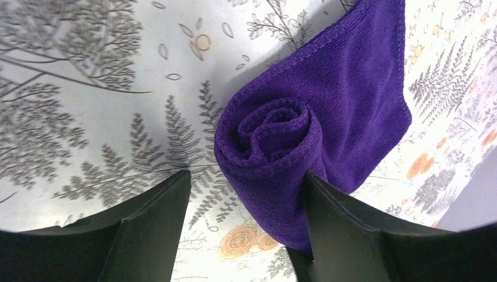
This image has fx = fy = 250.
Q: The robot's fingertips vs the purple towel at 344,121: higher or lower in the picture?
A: lower
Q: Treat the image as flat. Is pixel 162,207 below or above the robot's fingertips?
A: below
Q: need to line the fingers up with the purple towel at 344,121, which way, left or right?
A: right
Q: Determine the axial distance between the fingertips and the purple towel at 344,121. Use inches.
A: approx. 1.9 inches
